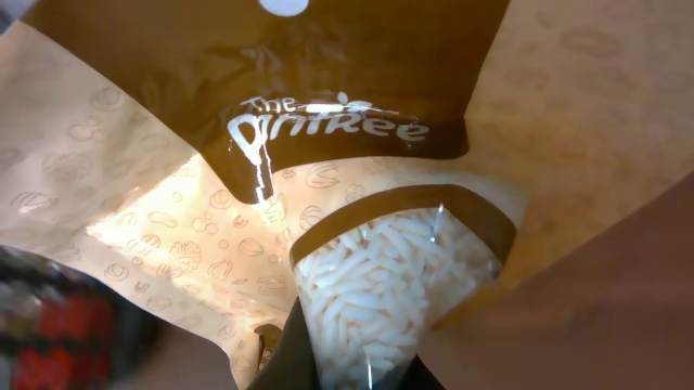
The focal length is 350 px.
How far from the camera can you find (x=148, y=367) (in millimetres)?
341

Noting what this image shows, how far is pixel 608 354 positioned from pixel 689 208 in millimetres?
186

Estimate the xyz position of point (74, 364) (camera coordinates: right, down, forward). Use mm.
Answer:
(-230, 146, 297)

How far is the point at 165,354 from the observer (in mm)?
344

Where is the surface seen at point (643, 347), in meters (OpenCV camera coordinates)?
(0.274, 0.141, 0.319)

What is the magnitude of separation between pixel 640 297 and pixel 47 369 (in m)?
0.537

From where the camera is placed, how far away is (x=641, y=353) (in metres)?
0.317

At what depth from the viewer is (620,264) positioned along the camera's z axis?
34.9cm

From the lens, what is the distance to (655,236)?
1.176 ft

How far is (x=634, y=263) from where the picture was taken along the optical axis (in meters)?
0.349

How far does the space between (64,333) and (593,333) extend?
47.5 centimetres

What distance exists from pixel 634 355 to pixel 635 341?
0.042 ft

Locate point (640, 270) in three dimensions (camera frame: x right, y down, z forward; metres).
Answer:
(0.295, 0.077, 0.346)

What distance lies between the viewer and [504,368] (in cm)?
31.9

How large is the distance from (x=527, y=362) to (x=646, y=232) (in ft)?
0.622

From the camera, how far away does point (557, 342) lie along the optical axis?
1.065 feet

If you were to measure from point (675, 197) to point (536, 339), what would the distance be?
0.736ft

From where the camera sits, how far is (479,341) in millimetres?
330
